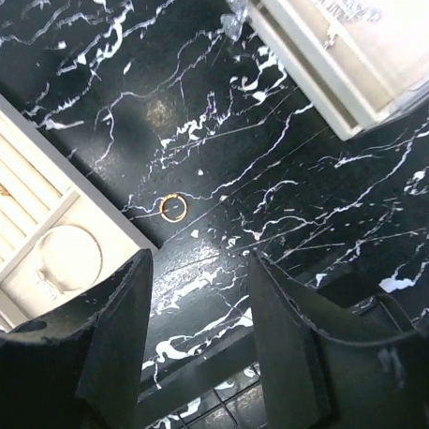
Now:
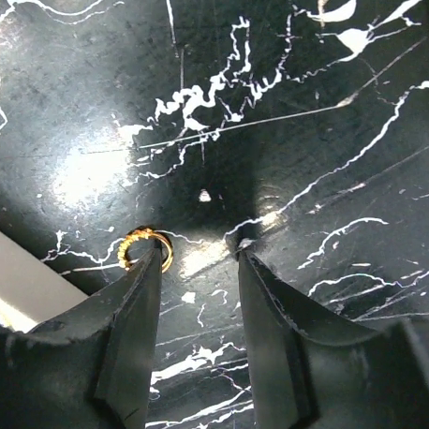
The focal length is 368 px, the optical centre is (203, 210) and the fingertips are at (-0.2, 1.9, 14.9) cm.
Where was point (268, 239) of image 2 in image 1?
[234, 195]
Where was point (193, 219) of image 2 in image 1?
[195, 185]
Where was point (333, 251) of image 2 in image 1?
[271, 201]
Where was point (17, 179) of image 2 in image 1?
[114, 167]
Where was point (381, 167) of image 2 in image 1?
[286, 152]
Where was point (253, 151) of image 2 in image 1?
[221, 148]
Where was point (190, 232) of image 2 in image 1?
[194, 193]
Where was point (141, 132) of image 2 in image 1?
[170, 142]
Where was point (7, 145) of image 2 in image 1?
[112, 152]
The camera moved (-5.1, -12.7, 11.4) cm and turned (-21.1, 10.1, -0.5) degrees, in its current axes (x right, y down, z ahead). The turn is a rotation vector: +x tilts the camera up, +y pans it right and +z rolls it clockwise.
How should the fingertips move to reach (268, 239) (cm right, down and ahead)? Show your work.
Same point in image 1: (234, 195)
Lens distortion: small
With the camera's turn undone = (234, 195) rotated by (21.1, -10.1, 0.5) degrees = (169, 50)
Parallax in y = 50 - 239 = -189 px
Pixels from centre = 50 - 210 = -160 px
Depth = (focal length * move down - pixels from centre * move ahead) / parallax = (368 * (-12.7) - (-160) * 11.4) / (-189) = (-4673.6 - (-1824)) / (-189) = -2849.6 / (-189) = 15.1 cm
Right of the camera = (x - centre x) * depth / focal length = (268 - 203) * 15.1 / 368 = 2.7 cm
Down from the camera = (y - centre y) * depth / focal length = (239 - 210) * 15.1 / 368 = 1.2 cm
From the fingertips = (right, down, depth) - fingertips = (2.7, 1.2, 15.1) - (-0.2, 1.9, 14.9) = (2.9, -0.7, 0.2) cm
Between the fingers? maybe
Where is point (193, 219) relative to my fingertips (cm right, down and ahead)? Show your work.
Same point in image 1: (195, 185)
Lens distortion: small
With the camera's turn undone = (195, 185) rotated by (21.1, -10.1, 0.5) degrees = (125, 36)
Parallax in y = 36 - 219 = -183 px
Pixels from centre = 36 - 210 = -174 px
Depth = (focal length * move down - pixels from centre * move ahead) / parallax = (368 * (-12.7) - (-174) * 11.4) / (-183) = (-4673.6 - (-1983.6)) / (-183) = -2690 / (-183) = 14.7 cm
Right of the camera = (x - centre x) * depth / focal length = (193 - 203) * 14.7 / 368 = -0.4 cm
Down from the camera = (y - centre y) * depth / focal length = (219 - 210) * 14.7 / 368 = 0.4 cm
From the fingertips = (right, down, depth) - fingertips = (-0.4, 0.4, 14.7) - (-0.2, 1.9, 14.9) = (-0.2, -1.5, -0.2) cm
Between the fingers? maybe
